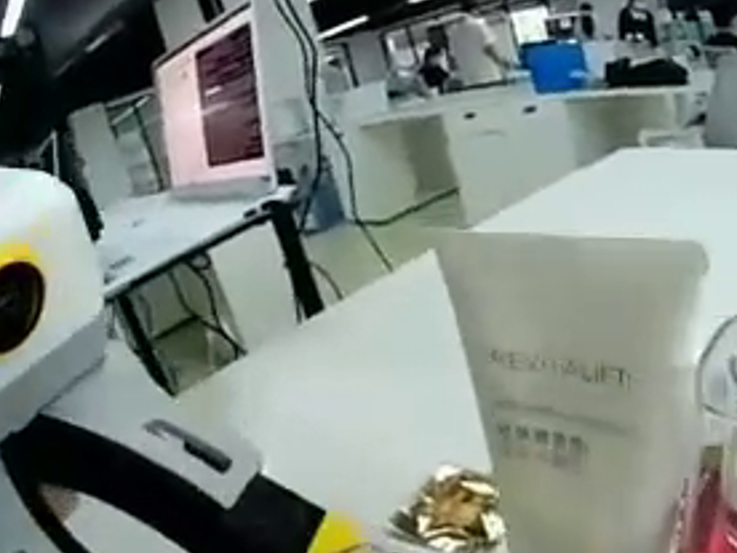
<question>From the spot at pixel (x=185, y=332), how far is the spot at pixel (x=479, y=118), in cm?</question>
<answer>About 181.9 centimeters, straight-line.</answer>
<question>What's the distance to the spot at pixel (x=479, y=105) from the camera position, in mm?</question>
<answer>Somewhere near 2830 millimeters.</answer>
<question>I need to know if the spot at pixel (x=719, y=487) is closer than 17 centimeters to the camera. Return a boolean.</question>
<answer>true</answer>
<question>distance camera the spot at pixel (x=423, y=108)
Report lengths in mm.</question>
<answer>Somewhere near 3403 millimeters.</answer>
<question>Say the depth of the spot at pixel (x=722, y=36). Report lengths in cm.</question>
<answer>Looks like 324.5 centimeters.</answer>
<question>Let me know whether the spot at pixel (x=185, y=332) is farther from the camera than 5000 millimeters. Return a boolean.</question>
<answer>false</answer>
